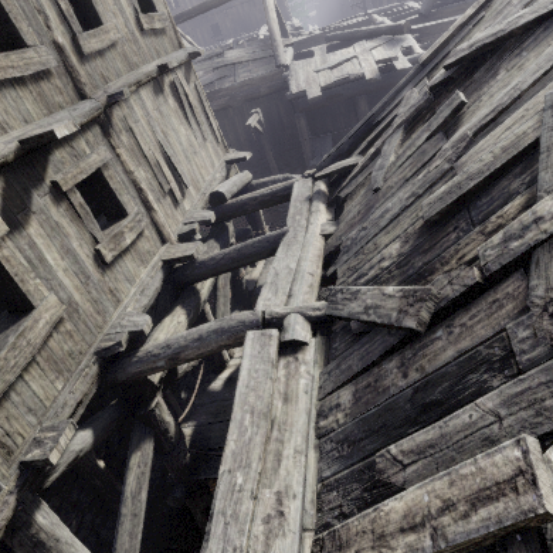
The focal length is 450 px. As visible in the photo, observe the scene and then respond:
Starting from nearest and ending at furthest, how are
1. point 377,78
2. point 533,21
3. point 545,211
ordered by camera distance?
point 545,211 → point 533,21 → point 377,78

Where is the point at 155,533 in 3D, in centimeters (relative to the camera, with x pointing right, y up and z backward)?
(-238, -508, -991)

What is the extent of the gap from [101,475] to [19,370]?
15.3 feet

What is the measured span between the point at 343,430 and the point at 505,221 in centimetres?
221

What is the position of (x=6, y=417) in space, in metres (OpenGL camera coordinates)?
(-2.78, -1.43, -5.09)

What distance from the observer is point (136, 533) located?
21.4 feet

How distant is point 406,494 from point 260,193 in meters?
7.44

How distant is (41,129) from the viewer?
5.76 metres

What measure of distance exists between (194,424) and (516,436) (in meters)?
7.19

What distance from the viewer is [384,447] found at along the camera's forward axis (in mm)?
3454

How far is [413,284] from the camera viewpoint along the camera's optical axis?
14.0ft

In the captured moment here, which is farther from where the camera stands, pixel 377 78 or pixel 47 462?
pixel 377 78

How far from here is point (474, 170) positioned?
165 inches

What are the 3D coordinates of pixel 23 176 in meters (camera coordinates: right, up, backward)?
(-3.14, 1.27, -5.75)

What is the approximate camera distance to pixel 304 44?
72.7ft

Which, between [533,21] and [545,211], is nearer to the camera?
[545,211]

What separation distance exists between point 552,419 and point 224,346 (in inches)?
161

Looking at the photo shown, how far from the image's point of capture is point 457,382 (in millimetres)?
3159

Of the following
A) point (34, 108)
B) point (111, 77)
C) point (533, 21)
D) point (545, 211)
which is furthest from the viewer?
point (111, 77)

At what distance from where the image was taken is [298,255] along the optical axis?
6741 millimetres

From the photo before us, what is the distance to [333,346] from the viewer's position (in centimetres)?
494

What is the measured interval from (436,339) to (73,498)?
761 cm

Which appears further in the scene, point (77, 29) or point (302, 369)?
point (77, 29)
